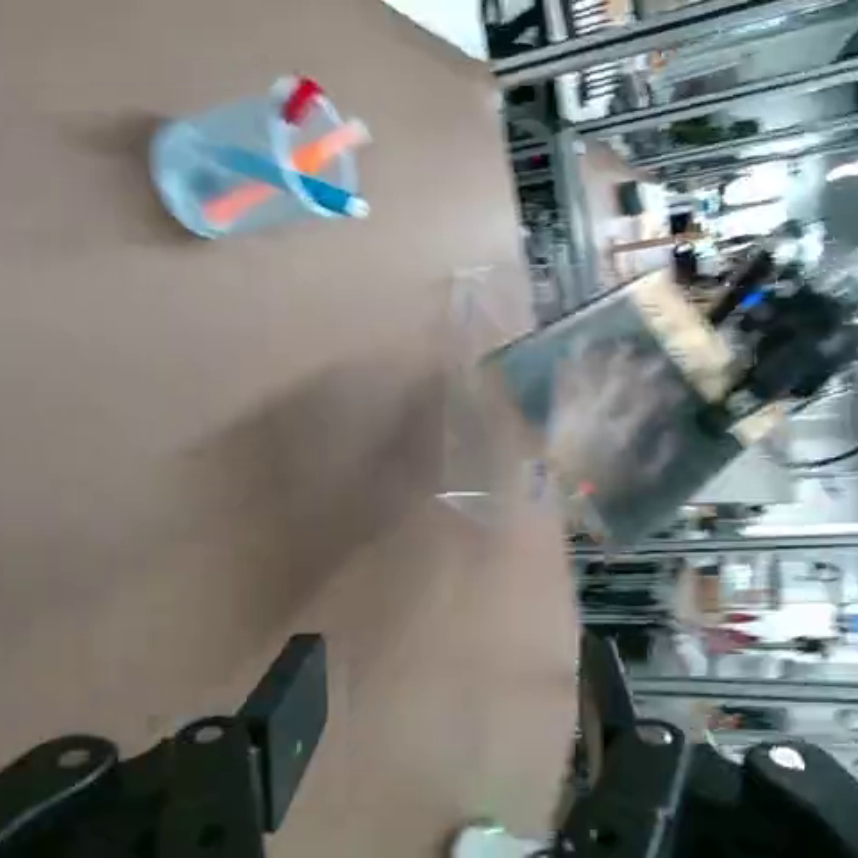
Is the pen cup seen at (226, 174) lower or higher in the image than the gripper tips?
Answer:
Higher
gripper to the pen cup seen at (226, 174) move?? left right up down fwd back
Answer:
Left: 17.7 cm; up: 18.8 cm; forward: 33.2 cm
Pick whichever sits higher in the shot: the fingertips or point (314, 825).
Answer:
The fingertips
